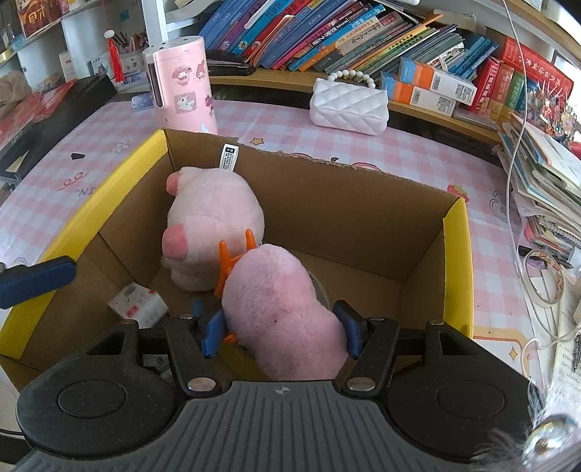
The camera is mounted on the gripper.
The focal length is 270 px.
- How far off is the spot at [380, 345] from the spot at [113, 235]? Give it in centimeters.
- 19.1 centimeters
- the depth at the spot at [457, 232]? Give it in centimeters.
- 14.2 centimeters
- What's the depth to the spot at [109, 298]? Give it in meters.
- 0.185 meters
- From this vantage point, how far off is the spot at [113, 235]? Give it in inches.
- 7.0 inches
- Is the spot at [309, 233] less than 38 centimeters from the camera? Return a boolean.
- true
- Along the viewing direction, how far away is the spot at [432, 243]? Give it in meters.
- 0.182 meters
